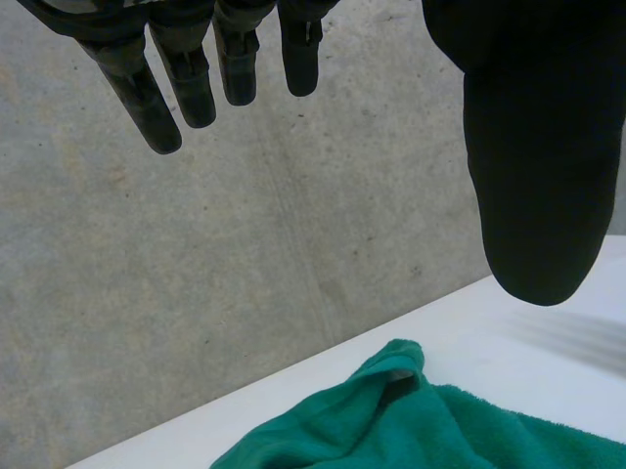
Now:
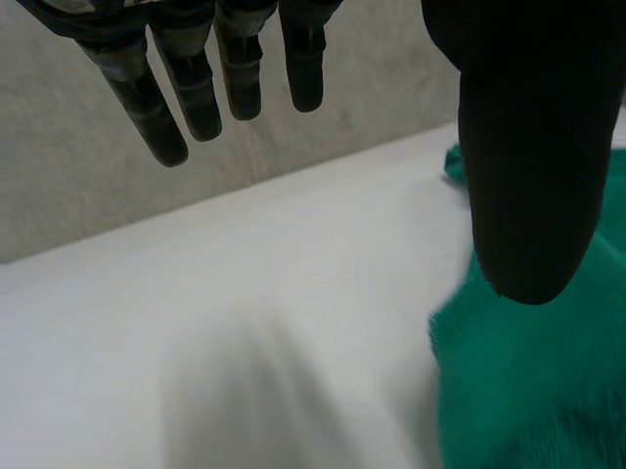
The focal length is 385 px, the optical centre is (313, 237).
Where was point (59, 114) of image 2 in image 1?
[144, 302]
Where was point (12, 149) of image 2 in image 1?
[99, 339]
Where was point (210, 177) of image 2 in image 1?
[285, 346]
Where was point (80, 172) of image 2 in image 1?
[159, 355]
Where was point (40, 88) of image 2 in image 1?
[130, 280]
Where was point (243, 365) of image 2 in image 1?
out of view
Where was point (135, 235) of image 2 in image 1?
[214, 426]
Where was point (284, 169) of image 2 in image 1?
[358, 329]
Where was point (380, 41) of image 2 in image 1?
[442, 194]
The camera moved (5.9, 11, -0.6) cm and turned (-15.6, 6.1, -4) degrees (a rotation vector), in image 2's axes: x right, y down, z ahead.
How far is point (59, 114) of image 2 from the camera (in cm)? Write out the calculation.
In image 1: (144, 302)
Lens distortion: small
Without the rotation = (144, 302) rotated by (15.6, -6.1, 4) degrees = (93, 183)
Shift in y = 183 - 114 = 69 px
Pixels from centre = 183 - 237 = -54 px
Depth = (focal length * move down - pixels from centre * move ahead) / shift = (385 * 11 - (-54) * (-0.6)) / 69 = (4235 - 32.4) / 69 = 4202.6 / 69 = 60.9 cm
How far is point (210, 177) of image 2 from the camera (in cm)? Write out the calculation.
In image 1: (285, 346)
Lens distortion: small
Without the rotation = (285, 346) rotated by (15.6, -6.1, 4) degrees = (241, 236)
Shift in y = 236 - 177 = 59 px
Pixels from centre = 236 - 237 = -1 px
Depth = (focal length * move down - pixels from centre * move ahead) / shift = (385 * 11 - (-1) * (-0.6)) / 59 = (4235 - 0.6) / 59 = 4234.4 / 59 = 71.8 cm
